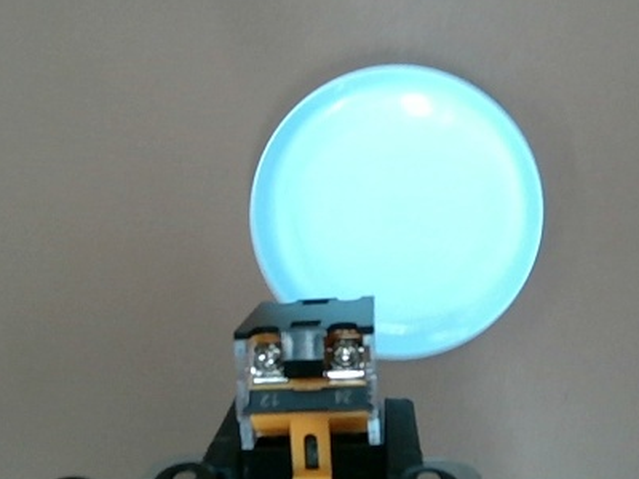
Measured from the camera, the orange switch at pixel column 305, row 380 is 12.8 cm away.
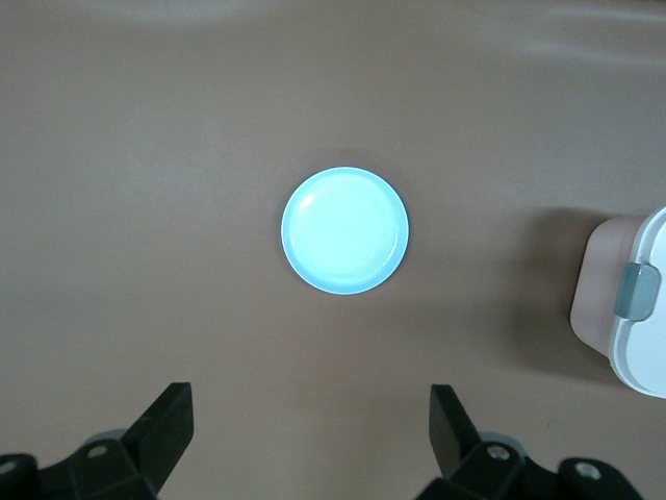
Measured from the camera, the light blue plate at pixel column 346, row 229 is 60.3 cm away.
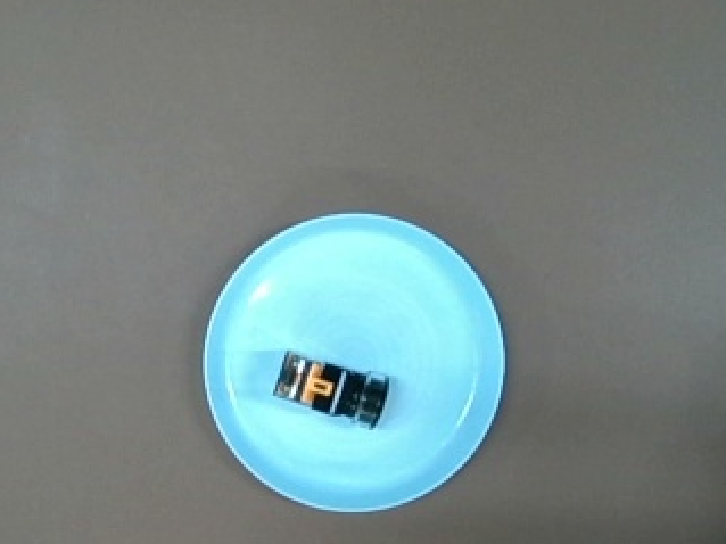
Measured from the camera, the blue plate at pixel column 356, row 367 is 56.2 cm away.
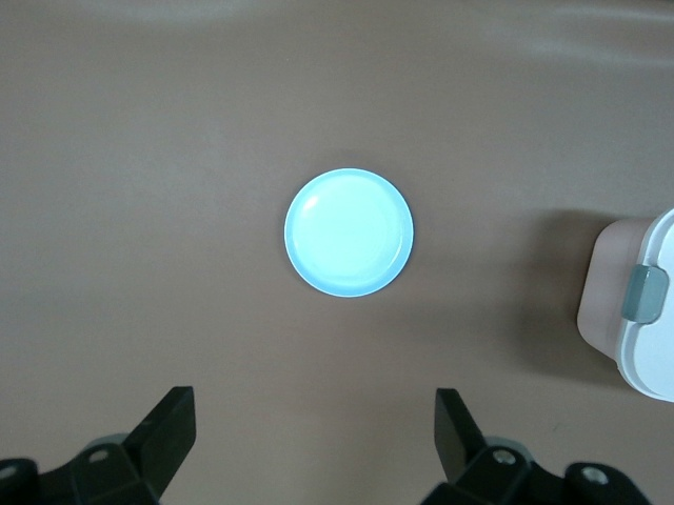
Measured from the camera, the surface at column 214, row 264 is 61.3 cm away.
